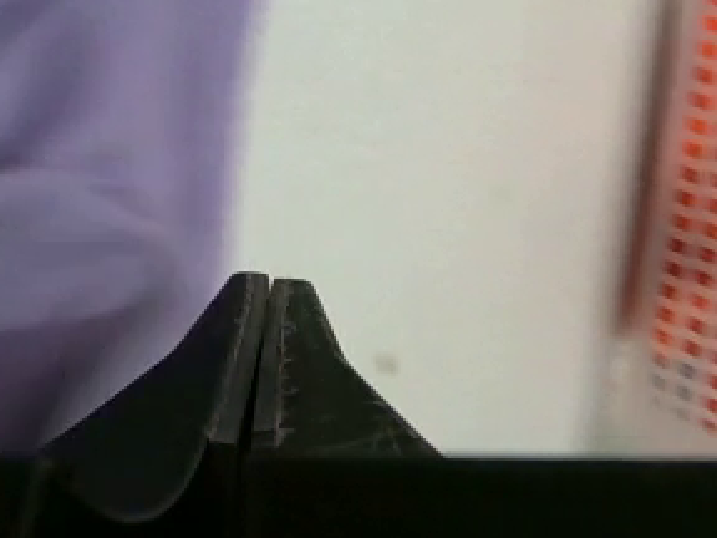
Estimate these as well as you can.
(1) the depth at point x=334, y=73? Round it. Don't use digits.
Solution: Twenty centimetres
(2) How far apart, point to point, are point x=653, y=222 and point x=16, y=514? Round it. Don't use digits.
Solution: Forty-two centimetres
(3) Does point x=197, y=422 appear deeper in the image than point x=653, y=222?
Solution: No
(4) If I'm looking through this camera, how far away is point x=155, y=471? Round it. Don't use digits.
Solution: Eight centimetres
(5) Distance of point x=593, y=31 from the lens? Round it. Don't use digits.
Solution: Thirty-three centimetres
(6) Tell me how far it is between point x=593, y=31 and point x=197, y=422. Round it. Don't use digits.
Solution: Twenty-seven centimetres
(7) Where along the depth axis is point x=16, y=514, counting from the camera? Round it. Don't use digits.
Solution: Four centimetres
(8) Give me the range from the camera to point x=242, y=439. Round it. Don't use digits.
Solution: Nine centimetres
